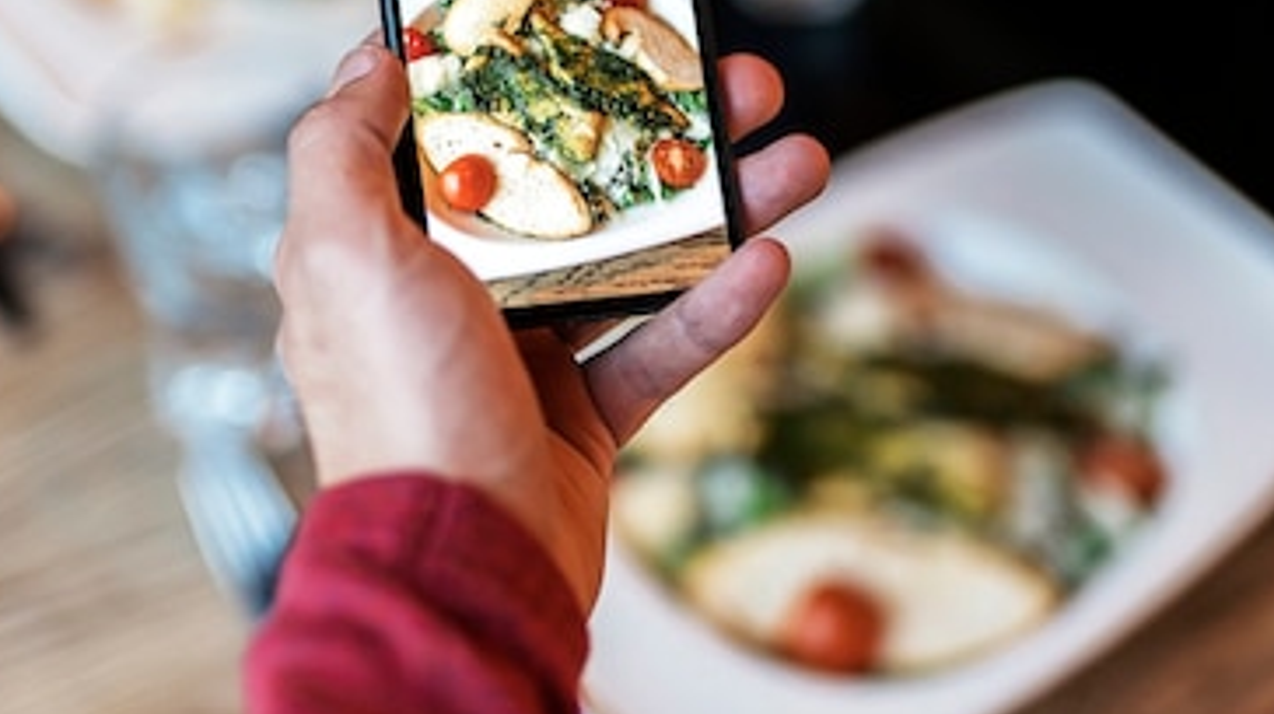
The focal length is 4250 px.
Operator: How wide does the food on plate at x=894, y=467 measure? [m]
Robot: about 0.17 m
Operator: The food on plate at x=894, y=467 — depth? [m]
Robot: about 1.31 m
